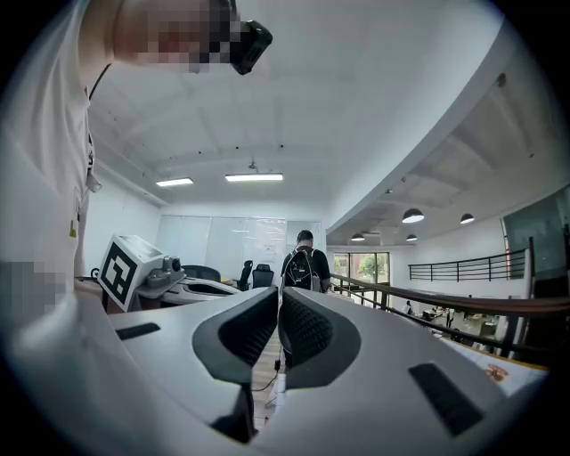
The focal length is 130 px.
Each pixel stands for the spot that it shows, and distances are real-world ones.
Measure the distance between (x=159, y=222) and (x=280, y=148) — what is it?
481.0cm

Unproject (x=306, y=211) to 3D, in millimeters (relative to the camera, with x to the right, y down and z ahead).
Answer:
(666, -352, 3684)

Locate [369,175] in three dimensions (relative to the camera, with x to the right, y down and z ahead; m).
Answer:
(1.159, -0.648, 1.584)

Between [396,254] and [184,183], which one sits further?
[396,254]

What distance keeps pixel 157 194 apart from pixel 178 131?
104.71 inches

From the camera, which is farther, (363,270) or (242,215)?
(363,270)

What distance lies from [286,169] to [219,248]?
2.82 m

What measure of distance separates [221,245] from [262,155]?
2621mm

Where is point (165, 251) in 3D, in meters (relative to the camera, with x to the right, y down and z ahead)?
(-3.850, 0.898, 3.606)

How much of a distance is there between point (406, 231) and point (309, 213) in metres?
5.28

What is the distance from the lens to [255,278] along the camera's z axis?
3.12m

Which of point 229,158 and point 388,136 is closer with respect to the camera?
point 388,136

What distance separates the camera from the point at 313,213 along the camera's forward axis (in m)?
3.65

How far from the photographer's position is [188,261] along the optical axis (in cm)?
348.9

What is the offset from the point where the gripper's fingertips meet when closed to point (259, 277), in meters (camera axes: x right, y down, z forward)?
(-0.539, 1.216, 2.994)

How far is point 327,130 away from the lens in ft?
7.75

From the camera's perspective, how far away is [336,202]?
9.586ft

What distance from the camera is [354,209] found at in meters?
2.15

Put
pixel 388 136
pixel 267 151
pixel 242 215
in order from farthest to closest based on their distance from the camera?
1. pixel 242 215
2. pixel 267 151
3. pixel 388 136

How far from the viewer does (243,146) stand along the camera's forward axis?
9.474ft

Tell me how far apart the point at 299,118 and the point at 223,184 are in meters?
2.95

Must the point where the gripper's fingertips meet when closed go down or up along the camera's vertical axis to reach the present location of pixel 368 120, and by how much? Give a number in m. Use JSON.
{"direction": "up", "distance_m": 1.463}

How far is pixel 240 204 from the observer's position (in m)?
3.87

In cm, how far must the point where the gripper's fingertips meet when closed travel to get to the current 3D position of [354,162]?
246.7

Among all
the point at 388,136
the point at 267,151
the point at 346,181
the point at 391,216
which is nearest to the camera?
the point at 388,136

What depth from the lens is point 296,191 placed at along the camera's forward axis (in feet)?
12.67

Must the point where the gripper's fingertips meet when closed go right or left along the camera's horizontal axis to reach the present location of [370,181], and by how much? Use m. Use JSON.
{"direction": "right", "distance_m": 1.161}
